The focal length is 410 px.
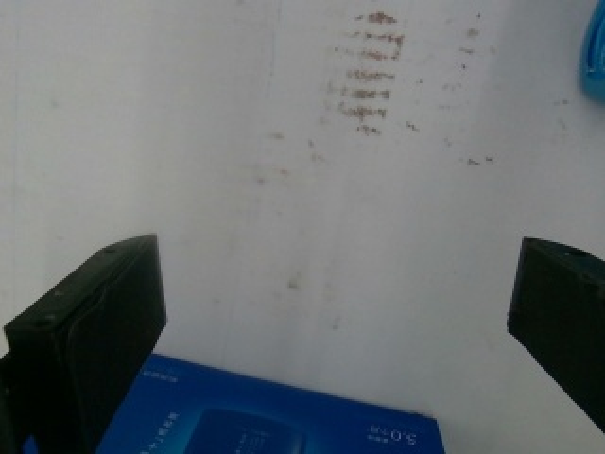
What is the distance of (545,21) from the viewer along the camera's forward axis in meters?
0.239

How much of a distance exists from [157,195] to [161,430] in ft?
0.496

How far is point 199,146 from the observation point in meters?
0.277

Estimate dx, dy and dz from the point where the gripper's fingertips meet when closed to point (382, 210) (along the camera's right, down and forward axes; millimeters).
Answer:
(45, -18, 158)

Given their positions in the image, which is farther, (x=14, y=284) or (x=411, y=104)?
(x=14, y=284)

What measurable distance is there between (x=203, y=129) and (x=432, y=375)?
234 millimetres

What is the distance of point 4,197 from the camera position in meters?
0.302

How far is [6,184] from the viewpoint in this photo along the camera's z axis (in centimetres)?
29.9

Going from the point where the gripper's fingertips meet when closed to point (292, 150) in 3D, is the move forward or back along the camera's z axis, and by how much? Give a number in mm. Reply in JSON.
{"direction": "forward", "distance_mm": 157}

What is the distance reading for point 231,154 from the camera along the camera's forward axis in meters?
0.276

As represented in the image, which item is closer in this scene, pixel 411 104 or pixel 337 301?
pixel 411 104

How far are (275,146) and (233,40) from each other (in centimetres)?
7.2

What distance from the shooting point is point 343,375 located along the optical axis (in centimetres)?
30.0

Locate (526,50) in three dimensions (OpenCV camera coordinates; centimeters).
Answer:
(13.2, -10.4, 24.3)

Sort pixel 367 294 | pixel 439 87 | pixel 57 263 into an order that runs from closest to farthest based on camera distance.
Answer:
pixel 439 87
pixel 367 294
pixel 57 263

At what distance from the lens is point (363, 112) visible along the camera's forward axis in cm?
26.1

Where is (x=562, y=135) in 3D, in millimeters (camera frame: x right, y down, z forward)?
(158, -56, 251)

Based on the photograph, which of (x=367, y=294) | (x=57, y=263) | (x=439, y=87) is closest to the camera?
(x=439, y=87)

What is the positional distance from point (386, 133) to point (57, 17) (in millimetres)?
232

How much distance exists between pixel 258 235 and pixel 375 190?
0.085 meters

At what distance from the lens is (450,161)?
0.261 meters

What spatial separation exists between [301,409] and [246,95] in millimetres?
215

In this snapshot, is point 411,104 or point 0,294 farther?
point 0,294

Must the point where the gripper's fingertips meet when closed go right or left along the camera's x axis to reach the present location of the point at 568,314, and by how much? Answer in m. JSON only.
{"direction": "right", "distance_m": 0.038}

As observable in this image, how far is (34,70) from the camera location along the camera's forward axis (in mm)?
279

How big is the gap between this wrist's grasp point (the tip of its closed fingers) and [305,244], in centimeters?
16.9

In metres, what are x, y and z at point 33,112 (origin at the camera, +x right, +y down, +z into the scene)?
(-0.191, -0.081, 0.285)
